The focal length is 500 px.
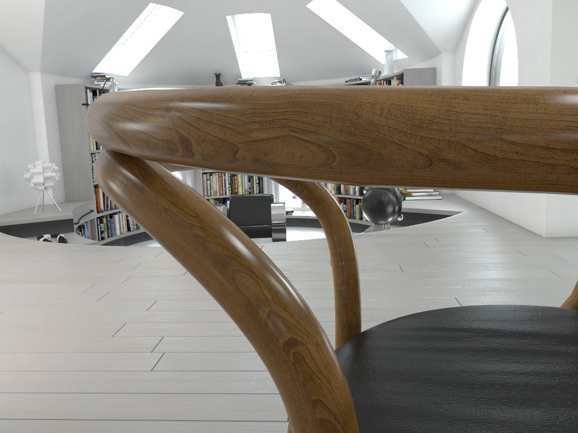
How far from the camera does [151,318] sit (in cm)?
197

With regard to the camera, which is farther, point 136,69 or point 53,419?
point 136,69

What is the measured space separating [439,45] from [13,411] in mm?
4842

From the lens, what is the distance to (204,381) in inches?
56.9

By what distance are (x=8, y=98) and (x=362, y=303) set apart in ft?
15.4

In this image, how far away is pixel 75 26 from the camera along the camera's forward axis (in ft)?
16.7

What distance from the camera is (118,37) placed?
19.4 feet

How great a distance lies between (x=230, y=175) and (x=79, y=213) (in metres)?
2.51

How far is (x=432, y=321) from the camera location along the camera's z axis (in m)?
0.55

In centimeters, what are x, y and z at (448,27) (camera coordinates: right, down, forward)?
(152, -165, 476)

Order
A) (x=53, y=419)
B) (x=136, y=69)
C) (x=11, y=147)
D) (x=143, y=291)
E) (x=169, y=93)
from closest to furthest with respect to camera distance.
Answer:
1. (x=169, y=93)
2. (x=53, y=419)
3. (x=143, y=291)
4. (x=11, y=147)
5. (x=136, y=69)

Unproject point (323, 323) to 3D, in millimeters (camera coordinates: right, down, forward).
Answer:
(128, 452, 1846)

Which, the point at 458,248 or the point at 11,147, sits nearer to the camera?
the point at 458,248

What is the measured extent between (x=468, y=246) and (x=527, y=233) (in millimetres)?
577

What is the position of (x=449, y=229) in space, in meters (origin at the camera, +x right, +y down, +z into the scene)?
(1.11, 0.20, 3.47)

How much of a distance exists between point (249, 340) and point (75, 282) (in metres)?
2.54

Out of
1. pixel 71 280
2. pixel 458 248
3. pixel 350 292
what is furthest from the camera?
pixel 458 248

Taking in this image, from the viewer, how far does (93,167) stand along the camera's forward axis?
19.6 feet

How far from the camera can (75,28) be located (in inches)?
202

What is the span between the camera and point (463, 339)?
1.63 ft

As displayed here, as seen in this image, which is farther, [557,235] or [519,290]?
[557,235]

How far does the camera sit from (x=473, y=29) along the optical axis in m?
4.61

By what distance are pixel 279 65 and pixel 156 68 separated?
1727 millimetres
